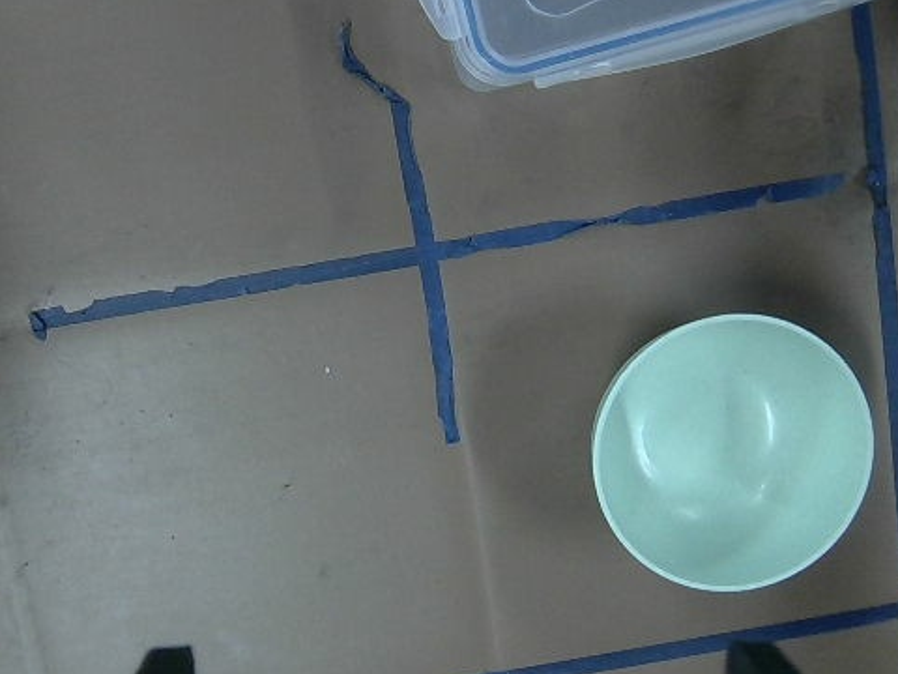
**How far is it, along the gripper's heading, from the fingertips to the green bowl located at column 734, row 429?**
30.0 cm

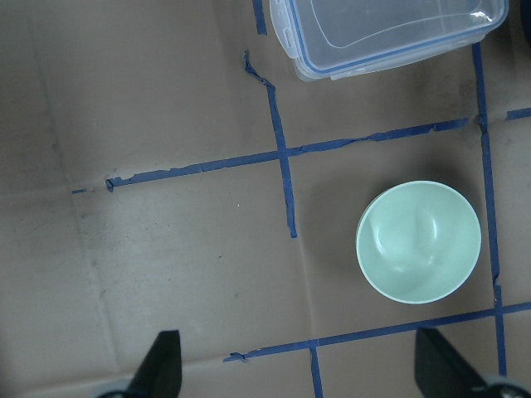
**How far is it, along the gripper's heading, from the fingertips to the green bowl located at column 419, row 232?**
29.9 cm

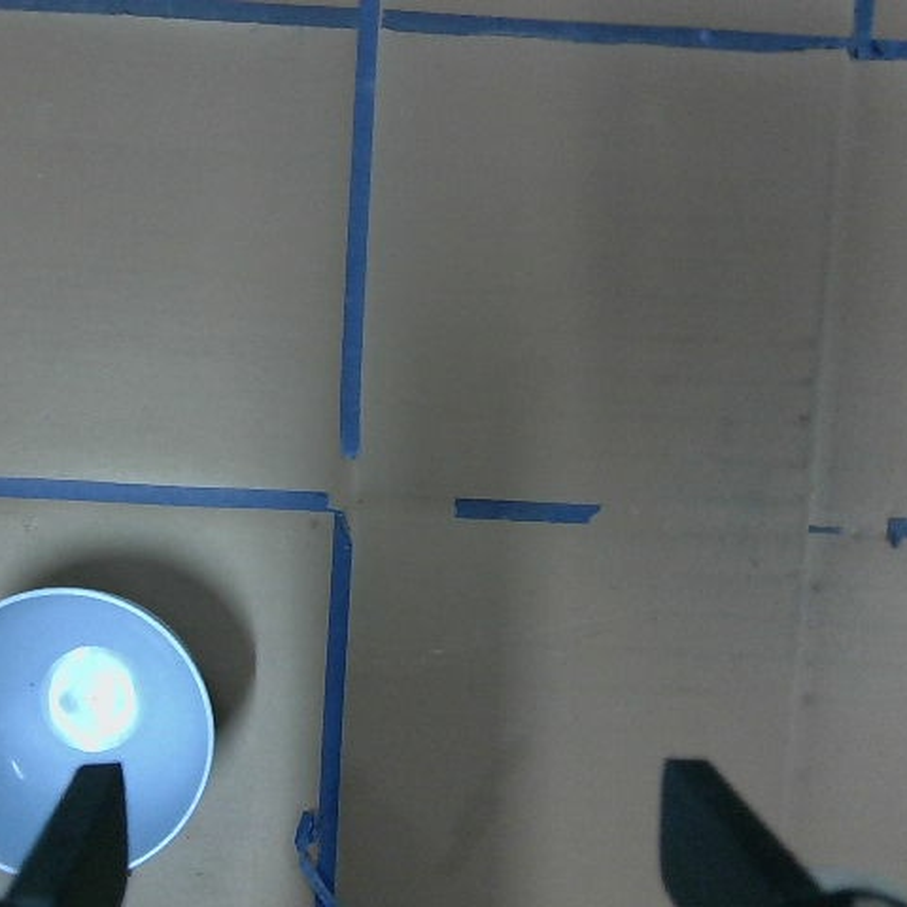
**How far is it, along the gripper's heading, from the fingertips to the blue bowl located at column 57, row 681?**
28.0 cm

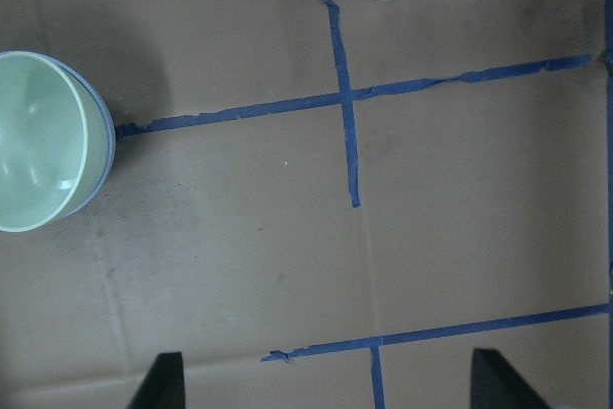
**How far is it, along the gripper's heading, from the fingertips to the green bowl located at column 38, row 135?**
26.8 cm

